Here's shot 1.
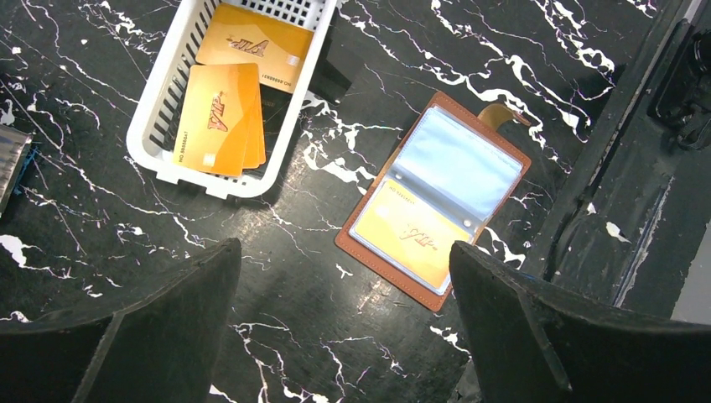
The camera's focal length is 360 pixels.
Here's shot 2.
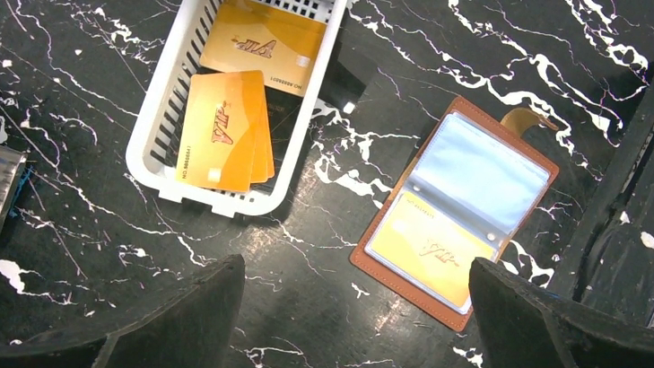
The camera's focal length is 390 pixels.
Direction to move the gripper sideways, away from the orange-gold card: right.
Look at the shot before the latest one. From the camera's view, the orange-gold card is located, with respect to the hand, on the left.
